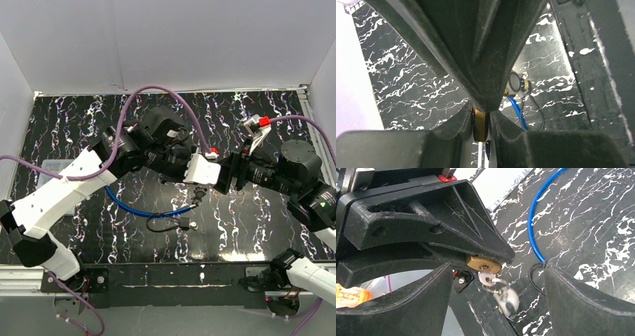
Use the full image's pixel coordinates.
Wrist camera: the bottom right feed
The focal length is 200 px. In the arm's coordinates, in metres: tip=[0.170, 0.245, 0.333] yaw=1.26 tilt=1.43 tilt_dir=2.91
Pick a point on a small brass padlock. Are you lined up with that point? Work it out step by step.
Small brass padlock: at (483, 263)
Spot straight below the gripper: (585, 321)
Offset right in the image ≈ -0.019 m
Offset up in the image ≈ 0.009 m
Image right, in the arm's axes = (cos(yaw), sin(yaw)) = (cos(1.26), sin(1.26)) = (0.306, 0.952)
Image up, in the arm's axes = (-sin(yaw), cos(yaw)) = (-0.952, 0.306)
Move = offset right × image right + offset up × image up = -0.019 × (0.306, 0.952) + 0.009 × (-0.952, 0.306) = (-0.014, -0.015) m
Goal = tip + move = (0.170, 0.245) + (-0.014, -0.015) = (0.156, 0.230) m
Length of the move = √((-0.014)² + (-0.015)²) = 0.021 m
Lined up (within 0.02 m)? 0.021 ≥ 0.02, so no
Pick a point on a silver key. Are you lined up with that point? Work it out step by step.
Silver key: at (487, 278)
Spot straight below the gripper: (585, 321)
Offset right in the image ≈ -0.028 m
Offset up in the image ≈ 0.005 m
Image right, in the arm's axes = (cos(yaw), sin(yaw)) = (cos(1.26), sin(1.26)) = (0.306, 0.952)
Image up, in the arm's axes = (-sin(yaw), cos(yaw)) = (-0.952, 0.306)
Move = offset right × image right + offset up × image up = -0.028 × (0.306, 0.952) + 0.005 × (-0.952, 0.306) = (-0.013, -0.025) m
Goal = tip + move = (0.170, 0.245) + (-0.013, -0.025) = (0.157, 0.220) m
Length of the move = √((-0.013)² + (-0.025)²) = 0.028 m
Lined up (within 0.02 m)? 0.028 ≥ 0.02, so no
